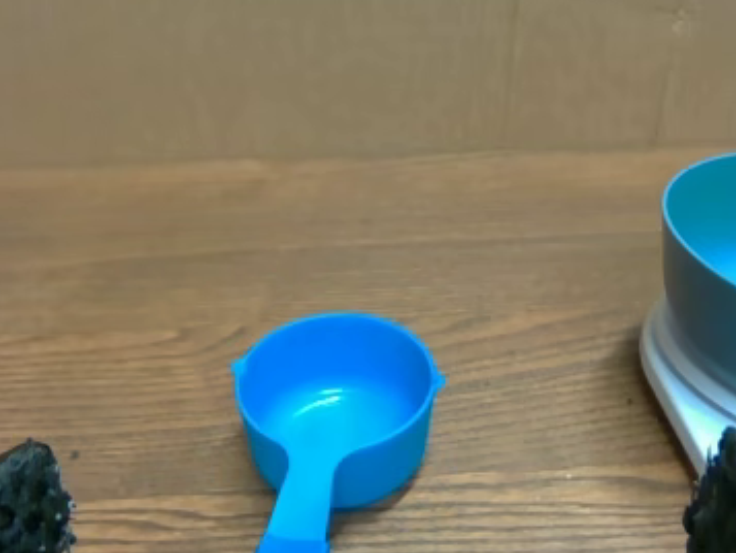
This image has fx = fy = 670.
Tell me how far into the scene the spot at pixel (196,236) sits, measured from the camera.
The camera depth at the spot at pixel (196,236) is 49.6 cm.
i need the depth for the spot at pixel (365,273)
The spot at pixel (365,273) sits 44.9 cm from the camera.
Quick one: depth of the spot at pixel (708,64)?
The spot at pixel (708,64) lies at roughly 58.4 cm from the camera.
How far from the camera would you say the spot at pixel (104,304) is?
From the viewpoint of this photo, the spot at pixel (104,304) is 42.8 cm away.
